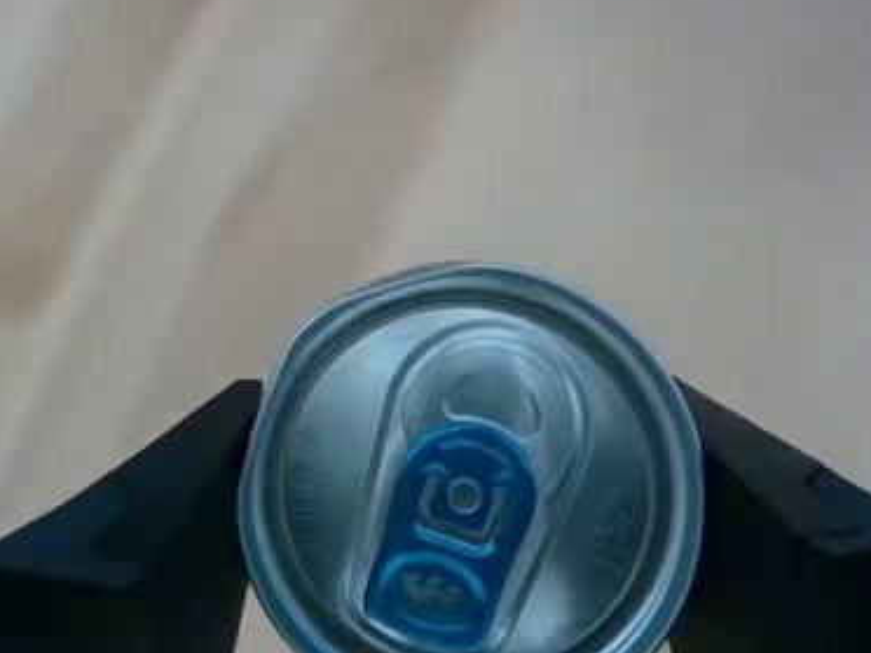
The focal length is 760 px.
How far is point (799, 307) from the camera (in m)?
0.238
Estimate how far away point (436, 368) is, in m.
0.079
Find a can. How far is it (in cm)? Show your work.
Position in the image: (469, 490)
Edges: (244, 476), (698, 476)
Size in the image = 698 - 244 = 454 px
Physical size ≈ 4.6 cm
Depth = focal length × physical size / size in the image = 760 × 4.6 / 454 = 7.7 cm
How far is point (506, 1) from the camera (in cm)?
25.5
